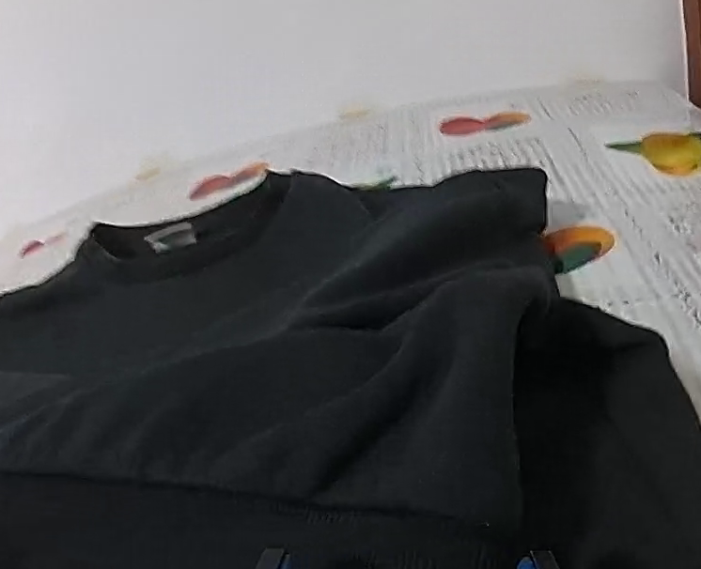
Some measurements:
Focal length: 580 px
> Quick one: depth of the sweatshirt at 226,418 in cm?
16.4
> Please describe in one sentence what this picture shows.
A dark, crew-neck garment lies partly folded on a white surface covered with a colourful fruit-like pattern, with a plain pale wall behind it.
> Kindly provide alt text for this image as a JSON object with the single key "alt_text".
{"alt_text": "A black crew-neck top laid on a white, patterned covering beside a pale wall."}
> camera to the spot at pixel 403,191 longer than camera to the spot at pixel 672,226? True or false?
True
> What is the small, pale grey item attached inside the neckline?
A garment label.
